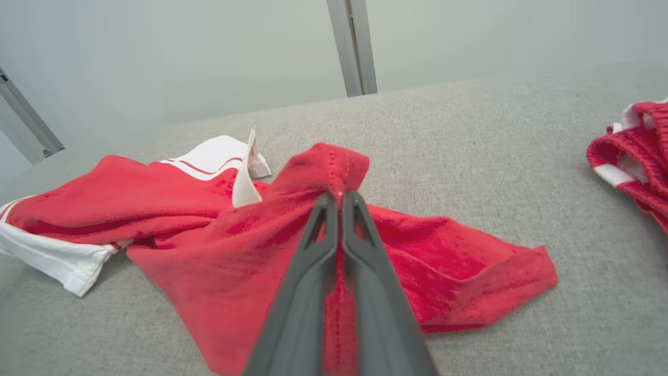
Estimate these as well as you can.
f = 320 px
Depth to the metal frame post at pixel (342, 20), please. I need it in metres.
0.652 metres

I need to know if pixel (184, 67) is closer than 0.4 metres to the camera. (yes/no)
No

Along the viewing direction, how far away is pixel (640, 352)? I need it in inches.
5.9 inches

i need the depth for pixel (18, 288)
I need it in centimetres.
28.0 centimetres

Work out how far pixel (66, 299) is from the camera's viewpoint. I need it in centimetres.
25.6 centimetres

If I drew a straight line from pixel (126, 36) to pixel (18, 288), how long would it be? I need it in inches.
26.9 inches

